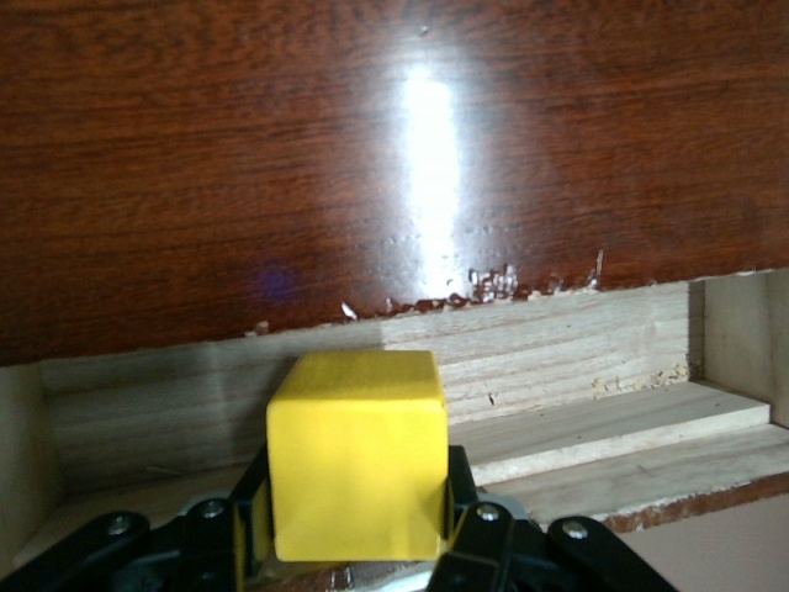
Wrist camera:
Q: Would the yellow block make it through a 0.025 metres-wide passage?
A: no
